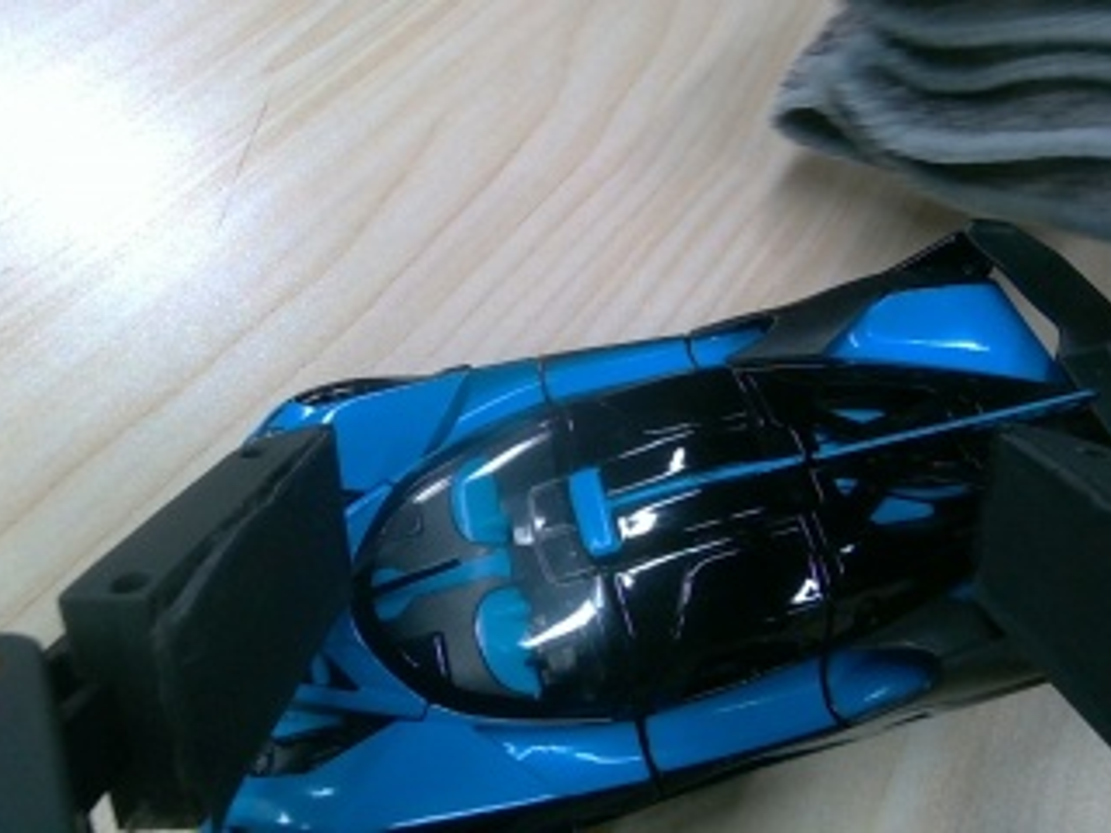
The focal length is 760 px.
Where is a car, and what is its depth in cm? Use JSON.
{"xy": [661, 522], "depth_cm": 9.4}
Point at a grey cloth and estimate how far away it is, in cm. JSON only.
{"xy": [953, 78], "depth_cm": 13.8}
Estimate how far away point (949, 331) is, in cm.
11.2
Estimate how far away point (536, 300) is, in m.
0.155
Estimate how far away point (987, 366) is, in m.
0.102
